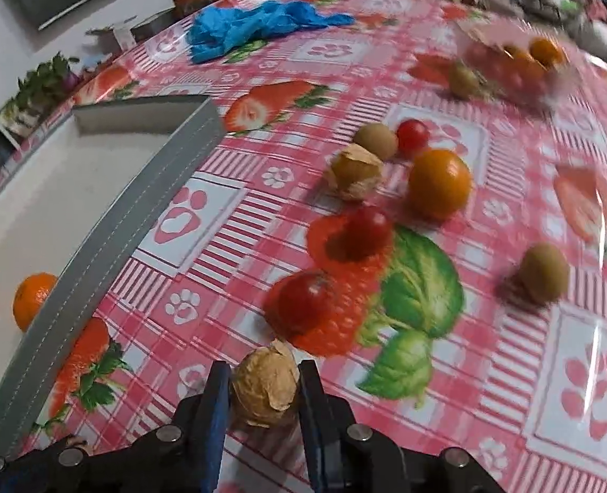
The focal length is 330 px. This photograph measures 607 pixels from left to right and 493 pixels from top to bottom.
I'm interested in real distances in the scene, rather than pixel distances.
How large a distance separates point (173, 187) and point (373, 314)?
14.3 cm

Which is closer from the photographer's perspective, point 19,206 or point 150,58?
point 19,206

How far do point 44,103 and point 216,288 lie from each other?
174.4 cm

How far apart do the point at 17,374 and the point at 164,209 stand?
0.439ft

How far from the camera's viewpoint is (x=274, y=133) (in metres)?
0.222

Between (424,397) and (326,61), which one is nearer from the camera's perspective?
(424,397)

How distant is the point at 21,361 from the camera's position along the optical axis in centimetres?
11.0

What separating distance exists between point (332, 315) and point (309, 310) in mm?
18

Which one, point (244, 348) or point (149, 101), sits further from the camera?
point (149, 101)

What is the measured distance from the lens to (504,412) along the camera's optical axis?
0.103 metres

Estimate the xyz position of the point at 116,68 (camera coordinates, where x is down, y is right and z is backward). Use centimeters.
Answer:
(-23.8, -22.4, -32.3)

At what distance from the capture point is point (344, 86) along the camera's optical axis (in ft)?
0.815

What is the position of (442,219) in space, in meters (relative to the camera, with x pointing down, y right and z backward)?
(-0.016, 0.073, -0.161)

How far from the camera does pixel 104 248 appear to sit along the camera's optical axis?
0.154 metres

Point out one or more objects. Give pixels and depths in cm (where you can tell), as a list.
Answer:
- husked fruit (354, 171): 15.9 cm
- red-and-white strawberry-print tablecloth (589, 378)

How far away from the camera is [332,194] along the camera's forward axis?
0.180m

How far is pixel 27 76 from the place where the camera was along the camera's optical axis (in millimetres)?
1033

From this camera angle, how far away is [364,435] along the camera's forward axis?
2.91 inches
